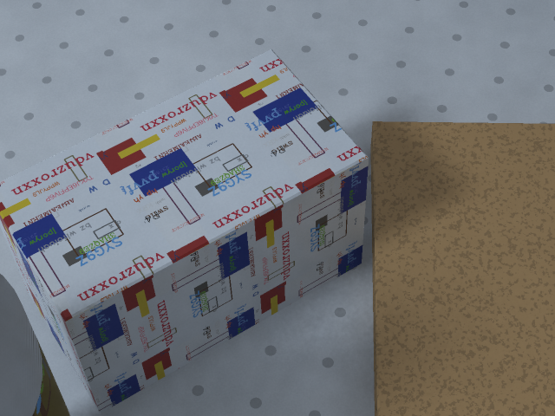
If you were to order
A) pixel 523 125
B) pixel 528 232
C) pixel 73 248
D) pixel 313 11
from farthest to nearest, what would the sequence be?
pixel 313 11, pixel 523 125, pixel 528 232, pixel 73 248

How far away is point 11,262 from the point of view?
1.585 ft

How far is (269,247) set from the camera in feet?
1.379

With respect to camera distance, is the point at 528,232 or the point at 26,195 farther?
the point at 528,232

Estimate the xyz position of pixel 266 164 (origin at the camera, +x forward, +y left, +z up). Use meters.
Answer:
(0.413, 0.004, 0.017)

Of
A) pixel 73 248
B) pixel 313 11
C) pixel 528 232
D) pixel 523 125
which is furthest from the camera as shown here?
pixel 313 11

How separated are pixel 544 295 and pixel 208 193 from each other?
0.146m

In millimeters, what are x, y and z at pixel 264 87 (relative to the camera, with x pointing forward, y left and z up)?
(436, 5, 48)

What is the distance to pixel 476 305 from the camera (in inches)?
17.31

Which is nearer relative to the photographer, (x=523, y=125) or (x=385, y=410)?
(x=385, y=410)

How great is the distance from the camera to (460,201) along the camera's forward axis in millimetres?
470

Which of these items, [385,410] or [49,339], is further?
[49,339]

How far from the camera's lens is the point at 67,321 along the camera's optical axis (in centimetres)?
37.7

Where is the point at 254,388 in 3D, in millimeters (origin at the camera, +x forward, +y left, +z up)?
(444, 9, -74)

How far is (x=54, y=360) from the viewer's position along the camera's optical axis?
45.4cm

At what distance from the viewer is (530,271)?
44.8 centimetres

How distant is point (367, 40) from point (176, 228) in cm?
20.3

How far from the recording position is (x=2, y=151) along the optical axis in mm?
520

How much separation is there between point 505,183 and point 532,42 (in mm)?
111

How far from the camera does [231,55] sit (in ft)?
1.813

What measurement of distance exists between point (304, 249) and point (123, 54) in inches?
6.94

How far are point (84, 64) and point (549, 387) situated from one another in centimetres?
28.3

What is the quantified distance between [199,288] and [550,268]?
14.8cm
